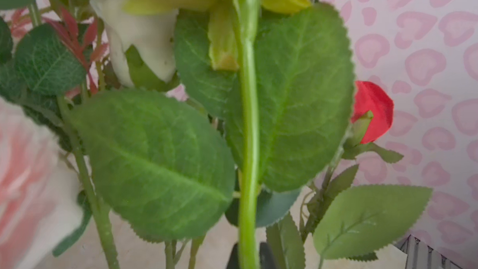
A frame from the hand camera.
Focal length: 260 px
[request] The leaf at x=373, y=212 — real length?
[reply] 0.059 m
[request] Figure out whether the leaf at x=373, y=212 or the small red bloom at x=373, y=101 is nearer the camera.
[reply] the leaf
